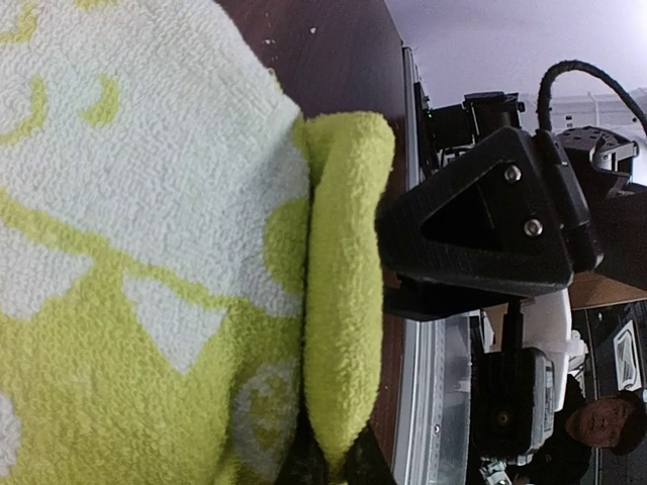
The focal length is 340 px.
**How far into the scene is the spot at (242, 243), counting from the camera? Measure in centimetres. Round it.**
Approximately 7 centimetres

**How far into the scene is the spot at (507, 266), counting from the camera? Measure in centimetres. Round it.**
Approximately 10 centimetres

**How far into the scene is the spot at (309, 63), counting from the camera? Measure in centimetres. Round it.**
Approximately 15 centimetres

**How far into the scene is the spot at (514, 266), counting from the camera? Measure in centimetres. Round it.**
Approximately 10 centimetres

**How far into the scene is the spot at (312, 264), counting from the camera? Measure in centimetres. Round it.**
Approximately 9 centimetres

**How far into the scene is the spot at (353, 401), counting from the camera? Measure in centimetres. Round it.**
Approximately 7 centimetres

